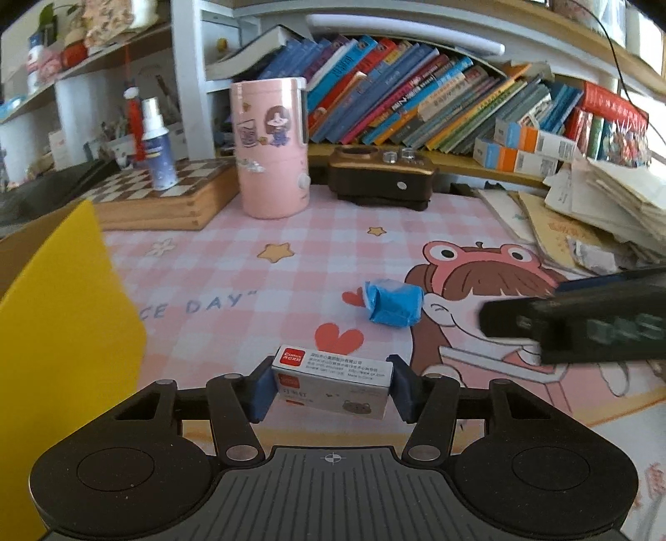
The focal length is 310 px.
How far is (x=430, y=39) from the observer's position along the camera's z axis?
34.4cm

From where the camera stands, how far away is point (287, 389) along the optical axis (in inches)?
5.21

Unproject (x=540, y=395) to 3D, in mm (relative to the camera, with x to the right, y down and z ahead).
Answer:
(139, 73, 167)

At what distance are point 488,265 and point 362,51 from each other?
37.1cm

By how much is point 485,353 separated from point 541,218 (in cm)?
26.0

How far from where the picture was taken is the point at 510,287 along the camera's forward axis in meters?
0.255

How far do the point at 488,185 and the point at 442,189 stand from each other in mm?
79

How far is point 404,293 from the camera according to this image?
0.214 metres

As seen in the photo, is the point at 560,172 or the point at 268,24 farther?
the point at 268,24

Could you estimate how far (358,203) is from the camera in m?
0.379

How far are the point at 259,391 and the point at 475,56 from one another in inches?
20.95

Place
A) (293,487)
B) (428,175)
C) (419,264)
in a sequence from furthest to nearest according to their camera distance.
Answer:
(428,175)
(419,264)
(293,487)

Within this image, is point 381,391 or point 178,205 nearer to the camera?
point 381,391

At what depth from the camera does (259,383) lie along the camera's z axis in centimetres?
10.9

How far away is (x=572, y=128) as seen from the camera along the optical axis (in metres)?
0.379

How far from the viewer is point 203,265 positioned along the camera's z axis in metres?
0.282

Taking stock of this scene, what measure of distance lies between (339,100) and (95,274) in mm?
432

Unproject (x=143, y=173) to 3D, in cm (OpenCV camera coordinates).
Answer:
(-30.1, -17.9, 39.9)

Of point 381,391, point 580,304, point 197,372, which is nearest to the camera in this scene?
point 580,304

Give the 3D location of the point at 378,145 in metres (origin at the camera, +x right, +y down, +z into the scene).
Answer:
(0.073, -0.234, 0.475)

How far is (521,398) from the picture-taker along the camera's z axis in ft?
0.252

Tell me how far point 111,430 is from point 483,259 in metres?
0.317
